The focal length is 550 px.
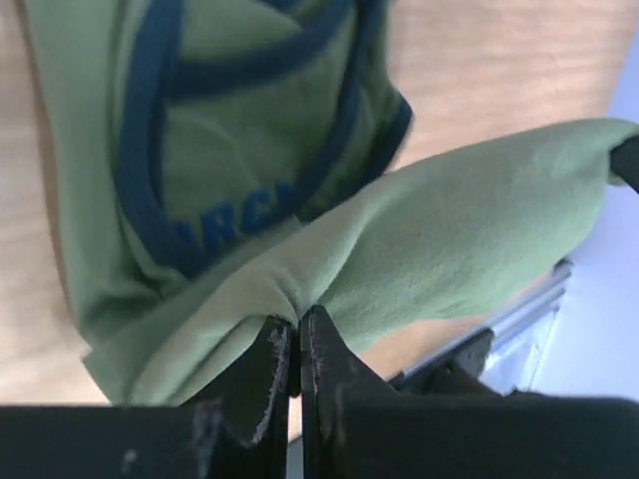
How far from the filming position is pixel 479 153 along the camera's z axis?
0.684 feet

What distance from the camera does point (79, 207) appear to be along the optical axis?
231 mm

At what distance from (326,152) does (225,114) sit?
0.068m

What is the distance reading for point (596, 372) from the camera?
784 mm

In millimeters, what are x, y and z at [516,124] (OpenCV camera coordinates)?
(173, -102, 487)

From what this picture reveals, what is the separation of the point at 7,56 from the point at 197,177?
0.102 meters

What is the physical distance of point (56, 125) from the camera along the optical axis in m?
0.212

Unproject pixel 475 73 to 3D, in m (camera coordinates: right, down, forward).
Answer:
(0.116, -0.123, 0.409)

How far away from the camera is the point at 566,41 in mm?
485

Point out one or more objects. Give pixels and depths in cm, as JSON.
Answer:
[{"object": "pinched green cloth", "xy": [423, 240], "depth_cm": 18.5}]

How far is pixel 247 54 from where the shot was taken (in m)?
0.262

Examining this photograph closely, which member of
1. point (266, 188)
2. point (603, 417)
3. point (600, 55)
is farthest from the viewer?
point (600, 55)

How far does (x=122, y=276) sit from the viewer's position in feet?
0.854

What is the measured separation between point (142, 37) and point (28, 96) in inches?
1.93

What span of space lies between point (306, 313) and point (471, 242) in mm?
91

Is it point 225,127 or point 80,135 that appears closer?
point 80,135

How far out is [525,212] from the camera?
0.711ft

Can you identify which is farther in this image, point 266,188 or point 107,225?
point 266,188
